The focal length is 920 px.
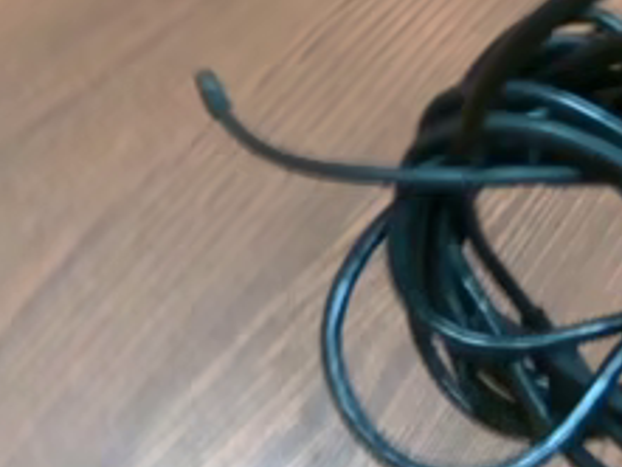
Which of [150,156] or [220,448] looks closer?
[220,448]

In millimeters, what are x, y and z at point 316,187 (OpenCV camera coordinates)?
(5, -28, 551)

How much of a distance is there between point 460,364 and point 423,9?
486 millimetres

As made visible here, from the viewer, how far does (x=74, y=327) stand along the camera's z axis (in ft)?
1.648

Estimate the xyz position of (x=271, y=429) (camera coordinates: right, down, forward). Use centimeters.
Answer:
(-1.9, 9.7, 45.9)

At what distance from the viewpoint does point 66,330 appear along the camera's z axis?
50.1cm

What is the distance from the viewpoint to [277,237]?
1.741 ft

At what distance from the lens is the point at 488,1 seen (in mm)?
646

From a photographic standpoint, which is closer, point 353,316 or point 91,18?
point 353,316

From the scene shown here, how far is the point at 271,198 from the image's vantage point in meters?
0.548

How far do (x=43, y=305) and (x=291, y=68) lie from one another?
22.4cm

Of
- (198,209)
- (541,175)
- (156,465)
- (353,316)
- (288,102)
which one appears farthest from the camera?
(288,102)

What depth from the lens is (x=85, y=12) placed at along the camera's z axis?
0.662m

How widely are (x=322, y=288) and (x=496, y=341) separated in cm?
31.7

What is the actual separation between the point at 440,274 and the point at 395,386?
0.925 ft

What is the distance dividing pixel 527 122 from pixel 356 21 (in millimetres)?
487

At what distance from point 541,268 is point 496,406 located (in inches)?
12.54

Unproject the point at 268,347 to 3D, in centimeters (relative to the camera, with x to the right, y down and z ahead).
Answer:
(-2.1, 6.0, 48.7)

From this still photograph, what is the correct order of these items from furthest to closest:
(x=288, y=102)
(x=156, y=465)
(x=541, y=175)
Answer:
1. (x=288, y=102)
2. (x=156, y=465)
3. (x=541, y=175)

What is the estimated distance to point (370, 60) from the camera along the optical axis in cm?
61.6

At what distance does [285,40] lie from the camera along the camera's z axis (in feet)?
2.074

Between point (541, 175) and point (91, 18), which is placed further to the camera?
point (91, 18)

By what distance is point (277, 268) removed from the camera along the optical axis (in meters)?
0.517
